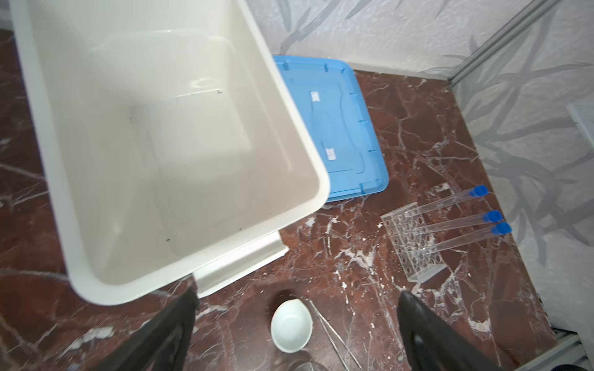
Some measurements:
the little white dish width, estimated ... 66 millimeters
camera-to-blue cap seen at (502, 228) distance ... 318 millimeters
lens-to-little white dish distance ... 329 millimeters
